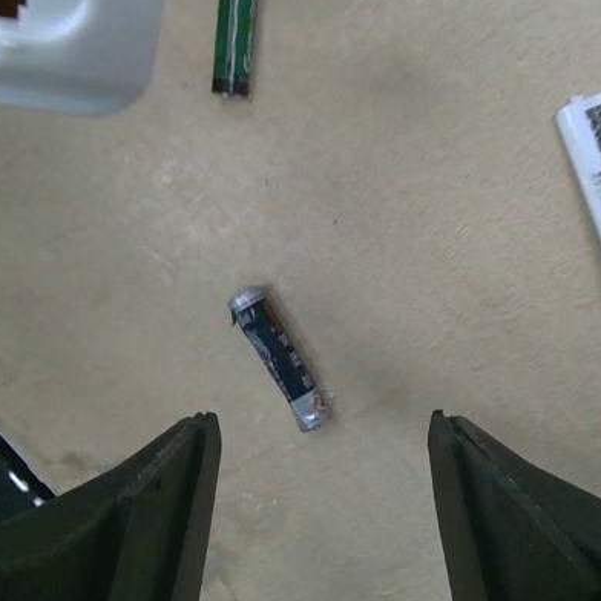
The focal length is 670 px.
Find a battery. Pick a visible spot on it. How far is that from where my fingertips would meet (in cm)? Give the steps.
Where the fingertips would meet: pixel (324, 414), depth ≈ 14.8 cm
Battery: pixel (255, 316), depth ≈ 18.1 cm
Ahead = object depth - fingertip depth = 18.1 - 14.8 = 3.3 cm
Right of the fingertips ≈ -1.9 cm
Down from the fingertips ≈ -2.1 cm
Straight-line distance = √(ahead² + right² + down²) = √(3.3² + (-1.9)² + (-2.1)²) = 4.3 cm
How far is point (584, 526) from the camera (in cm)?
7.7
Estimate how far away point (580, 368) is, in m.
0.169
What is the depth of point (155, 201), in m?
0.193
